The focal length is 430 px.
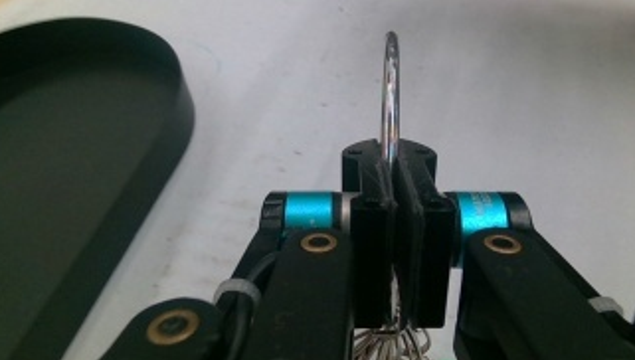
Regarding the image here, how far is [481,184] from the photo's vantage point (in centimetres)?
23.6

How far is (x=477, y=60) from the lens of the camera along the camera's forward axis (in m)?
0.298

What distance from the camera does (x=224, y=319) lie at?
6.2 cm

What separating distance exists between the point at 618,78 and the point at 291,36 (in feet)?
0.769

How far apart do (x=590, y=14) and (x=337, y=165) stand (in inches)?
10.03

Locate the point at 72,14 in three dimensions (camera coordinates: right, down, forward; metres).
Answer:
(-0.191, -0.130, 0.345)

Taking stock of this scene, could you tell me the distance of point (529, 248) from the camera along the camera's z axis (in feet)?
0.233

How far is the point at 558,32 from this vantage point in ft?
1.032

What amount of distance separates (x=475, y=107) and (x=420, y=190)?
0.679 feet

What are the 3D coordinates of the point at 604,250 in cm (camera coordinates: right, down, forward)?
(14.7, 3.6, 21.0)

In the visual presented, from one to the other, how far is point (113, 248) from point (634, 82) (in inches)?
13.34

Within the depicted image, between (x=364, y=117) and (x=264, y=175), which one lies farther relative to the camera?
(x=364, y=117)

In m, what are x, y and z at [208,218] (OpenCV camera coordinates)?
(-0.057, 0.020, 0.232)

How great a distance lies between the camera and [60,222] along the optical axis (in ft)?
0.766

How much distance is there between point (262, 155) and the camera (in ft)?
0.837

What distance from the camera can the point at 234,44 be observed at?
0.316 metres

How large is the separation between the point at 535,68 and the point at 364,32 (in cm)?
12.5

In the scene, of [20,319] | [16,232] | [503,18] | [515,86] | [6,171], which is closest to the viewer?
[20,319]

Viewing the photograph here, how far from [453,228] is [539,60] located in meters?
0.270

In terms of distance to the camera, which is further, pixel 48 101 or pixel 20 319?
pixel 48 101

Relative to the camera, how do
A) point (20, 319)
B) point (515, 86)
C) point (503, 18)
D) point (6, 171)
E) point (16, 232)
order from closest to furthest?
point (20, 319) → point (16, 232) → point (6, 171) → point (515, 86) → point (503, 18)

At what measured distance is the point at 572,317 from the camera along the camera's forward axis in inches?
2.16
